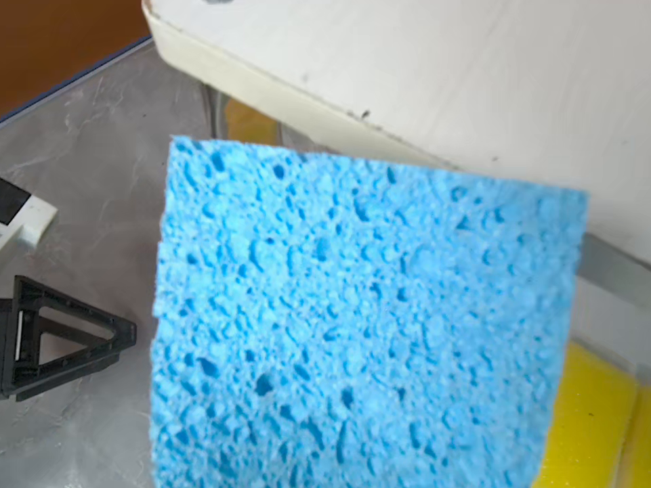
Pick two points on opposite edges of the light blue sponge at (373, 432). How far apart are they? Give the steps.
Physical span: about 6.9 cm
Edge pixels: (152, 407), (543, 452)
Span in the image = sqrt((543 - 152)^2 + (452 - 407)^2) = 394 px
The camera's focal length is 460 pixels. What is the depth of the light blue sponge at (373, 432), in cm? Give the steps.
Depth = focal length * physical span / span in the image = 460 * 6.9 / 394 = 8.1 cm
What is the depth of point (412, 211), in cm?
8.0
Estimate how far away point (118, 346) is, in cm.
31.4
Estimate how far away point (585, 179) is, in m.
0.115
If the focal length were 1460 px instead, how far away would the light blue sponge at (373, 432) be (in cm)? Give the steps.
Depth = focal length * physical span / span in the image = 1460 * 6.9 / 394 = 25.6 cm
